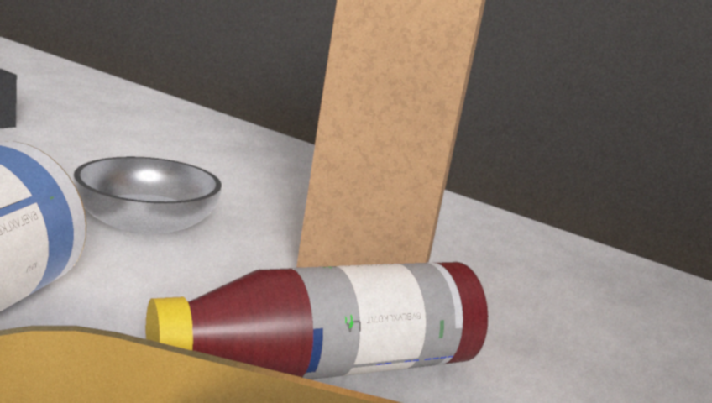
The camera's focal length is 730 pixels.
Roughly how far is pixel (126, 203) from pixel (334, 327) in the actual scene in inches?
7.0 inches
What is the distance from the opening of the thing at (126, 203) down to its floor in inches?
0.9 inches
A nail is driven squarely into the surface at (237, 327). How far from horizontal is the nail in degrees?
29 degrees
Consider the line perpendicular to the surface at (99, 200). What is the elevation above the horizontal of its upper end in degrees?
4 degrees
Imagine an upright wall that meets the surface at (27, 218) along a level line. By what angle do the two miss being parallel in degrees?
30 degrees
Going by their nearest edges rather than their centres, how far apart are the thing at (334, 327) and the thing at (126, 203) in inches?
4.6 inches
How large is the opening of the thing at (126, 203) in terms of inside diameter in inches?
3.3 inches
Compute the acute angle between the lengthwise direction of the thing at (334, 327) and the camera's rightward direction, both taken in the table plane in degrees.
25 degrees
